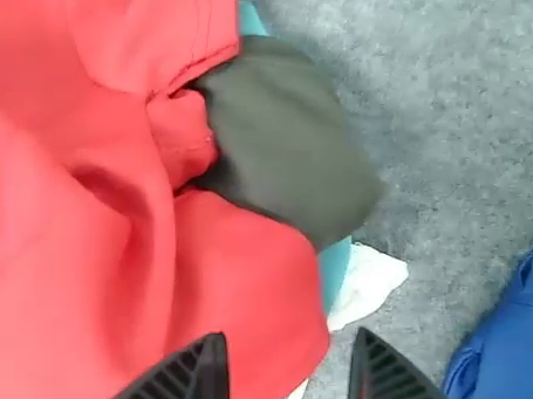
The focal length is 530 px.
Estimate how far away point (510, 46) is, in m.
0.243
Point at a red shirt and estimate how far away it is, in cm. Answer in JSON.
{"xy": [57, 261], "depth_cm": 13.4}
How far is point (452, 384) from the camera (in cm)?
25.0
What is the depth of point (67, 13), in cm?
23.1
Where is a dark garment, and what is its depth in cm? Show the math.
Pixel: (292, 165)
Edges: (201, 92), (381, 189)
Apparent size = sqrt((381 - 201)^2 + (189 - 92)^2) = 204 px
Real size ≈ 7.5 cm
Distance from the camera = focal length * real size / apparent size = 530 * 7.5 / 204 = 19.5 cm
